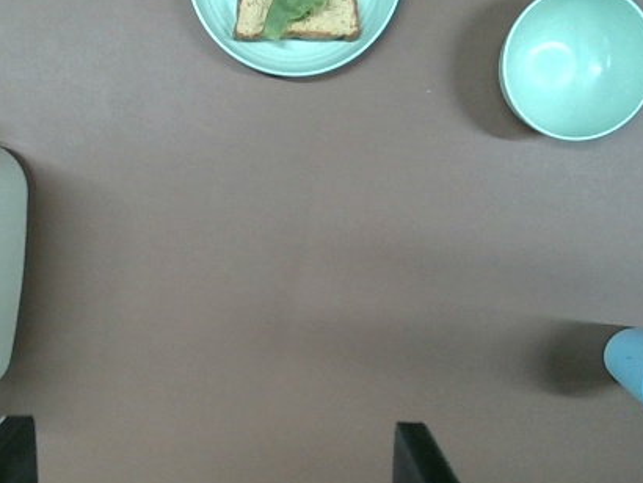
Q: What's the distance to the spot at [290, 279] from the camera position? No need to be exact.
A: Approx. 61 centimeters.
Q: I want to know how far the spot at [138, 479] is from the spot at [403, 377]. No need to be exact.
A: Approx. 30 centimeters.
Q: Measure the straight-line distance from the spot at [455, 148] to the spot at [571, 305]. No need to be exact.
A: Approx. 20 centimeters.
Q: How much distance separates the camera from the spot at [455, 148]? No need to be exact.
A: Approx. 61 centimeters.
